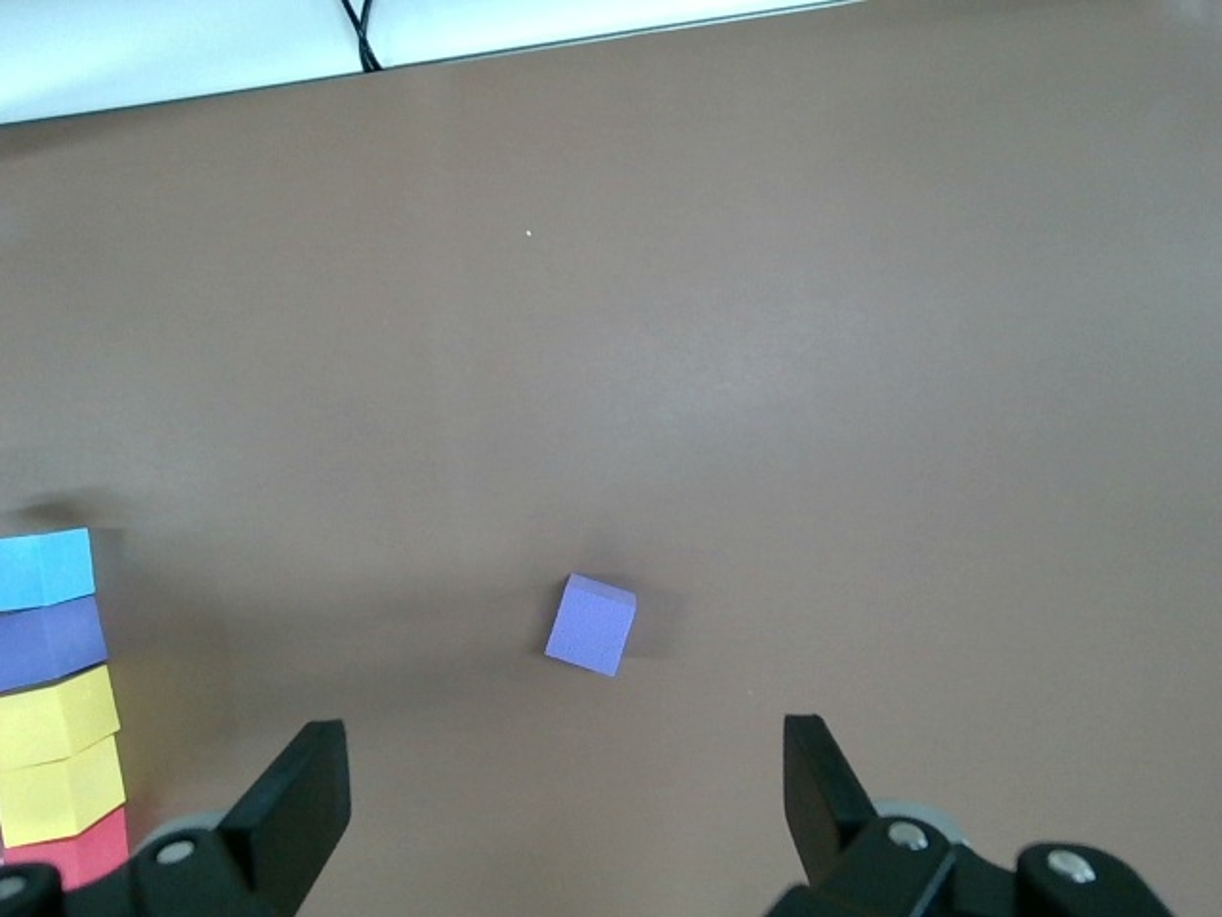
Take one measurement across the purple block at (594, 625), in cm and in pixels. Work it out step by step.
Real size ≈ 5.9 cm
Edges: (558, 613), (627, 636)
Size in the image = √((627 − 558)² + (636 − 613)²) = 73 px
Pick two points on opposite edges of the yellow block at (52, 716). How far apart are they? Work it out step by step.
Real size ≈ 6.0 cm
Edges: (44, 688), (65, 758)
Size in the image = √((65 − 44)² + (758 − 688)²) = 73 px
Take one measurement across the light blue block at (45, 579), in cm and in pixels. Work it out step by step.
Real size ≈ 5.7 cm
Edges: (40, 535), (48, 604)
Size in the image = √((48 − 40)² + (604 − 535)²) = 69 px
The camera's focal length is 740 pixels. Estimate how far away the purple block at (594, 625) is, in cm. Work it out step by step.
Depth = focal length × real size ÷ size in the image = 740 × 5.9 ÷ 73 = 59.8 cm
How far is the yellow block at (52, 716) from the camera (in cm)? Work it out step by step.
Depth = focal length × real size ÷ size in the image = 740 × 6.0 ÷ 73 = 60.8 cm
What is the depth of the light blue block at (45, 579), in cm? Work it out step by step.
Depth = focal length × real size ÷ size in the image = 740 × 5.7 ÷ 69 = 61.1 cm
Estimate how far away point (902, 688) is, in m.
0.65
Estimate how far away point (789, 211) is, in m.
0.65
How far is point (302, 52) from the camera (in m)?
0.64
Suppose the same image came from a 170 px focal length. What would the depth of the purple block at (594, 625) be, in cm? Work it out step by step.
Depth = focal length × real size ÷ size in the image = 170 × 5.9 ÷ 73 = 13.7 cm
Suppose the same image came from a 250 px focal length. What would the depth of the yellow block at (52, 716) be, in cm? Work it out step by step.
Depth = focal length × real size ÷ size in the image = 250 × 6.0 ÷ 73 = 20.5 cm
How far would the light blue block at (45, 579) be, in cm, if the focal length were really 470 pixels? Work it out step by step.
Depth = focal length × real size ÷ size in the image = 470 × 5.7 ÷ 69 = 38.8 cm
